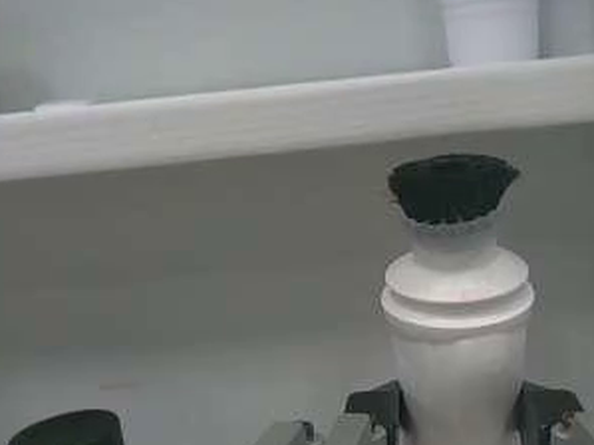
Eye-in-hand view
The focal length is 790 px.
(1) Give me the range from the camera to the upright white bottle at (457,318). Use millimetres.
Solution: Roughly 181 millimetres.
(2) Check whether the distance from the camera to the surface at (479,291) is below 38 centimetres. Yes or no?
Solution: Yes.
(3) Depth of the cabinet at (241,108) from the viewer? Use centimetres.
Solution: Roughly 21.3 centimetres.
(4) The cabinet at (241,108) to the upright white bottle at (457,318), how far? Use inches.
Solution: Roughly 3.2 inches.
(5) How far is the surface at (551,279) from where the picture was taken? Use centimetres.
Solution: Roughly 28.6 centimetres.
